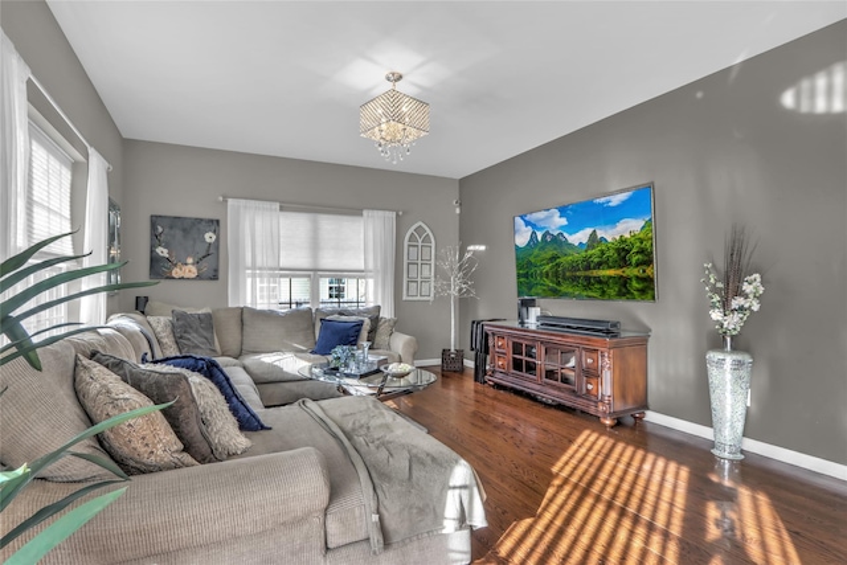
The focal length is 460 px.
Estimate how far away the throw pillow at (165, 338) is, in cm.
396.5
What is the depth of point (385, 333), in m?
5.031
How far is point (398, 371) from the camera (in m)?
3.338
